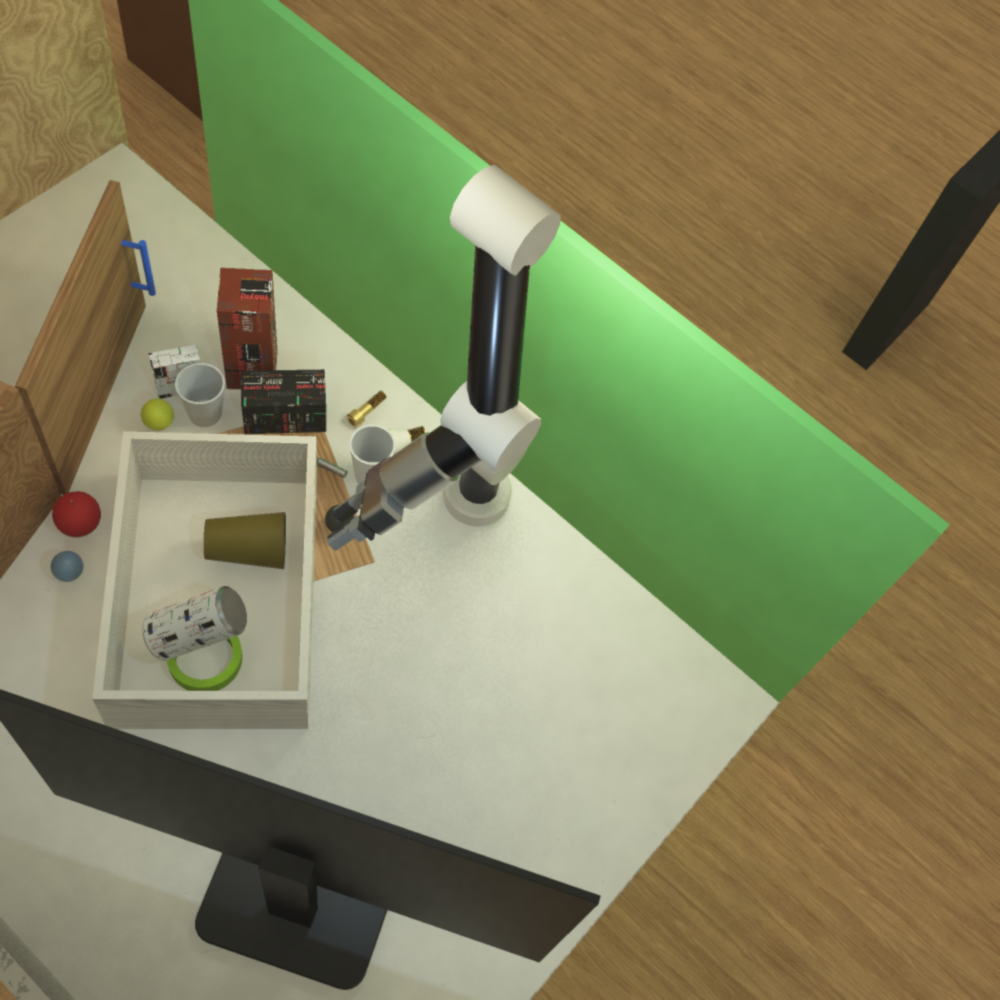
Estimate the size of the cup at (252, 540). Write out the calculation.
Real span ~ 11.1 cm
Edges: (203, 540), (285, 540)
Span in the image = 285 - 203 = 82 px
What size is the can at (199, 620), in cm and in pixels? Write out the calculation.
Real span ~ 13.4 cm
Edges: (144, 641), (244, 605)
Span in the image = sqrt((244 - 144)**2 + (641 - 605)**2) = 106 px
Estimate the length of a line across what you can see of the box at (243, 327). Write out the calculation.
Real span ~ 7.9 cm
Edges: (219, 329), (275, 326)
Span in the image = sqrt((275 - 219)**2 + (329 - 326)**2) = 56 px
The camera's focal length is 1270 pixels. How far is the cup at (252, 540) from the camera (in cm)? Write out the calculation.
Distance from the camera = focal length * real span / span in the image = 1270 * 11.1 / 82 = 171.9 cm
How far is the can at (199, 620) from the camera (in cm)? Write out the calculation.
Distance from the camera = focal length * real span / span in the image = 1270 * 13.4 / 106 = 160.5 cm
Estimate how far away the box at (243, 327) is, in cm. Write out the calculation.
Distance from the camera = focal length * real span / span in the image = 1270 * 7.9 / 56 = 179.2 cm
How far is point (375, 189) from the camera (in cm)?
202.1
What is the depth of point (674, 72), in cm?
319.8
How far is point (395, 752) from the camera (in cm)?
169.5
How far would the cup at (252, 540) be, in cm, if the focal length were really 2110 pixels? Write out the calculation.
Distance from the camera = focal length * real span / span in the image = 2110 * 11.1 / 82 = 285.6 cm
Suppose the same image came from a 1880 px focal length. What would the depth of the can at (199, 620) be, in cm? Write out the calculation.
Distance from the camera = focal length * real span / span in the image = 1880 * 13.4 / 106 = 237.7 cm
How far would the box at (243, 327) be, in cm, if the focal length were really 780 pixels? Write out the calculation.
Distance from the camera = focal length * real span / span in the image = 780 * 7.9 / 56 = 110.0 cm
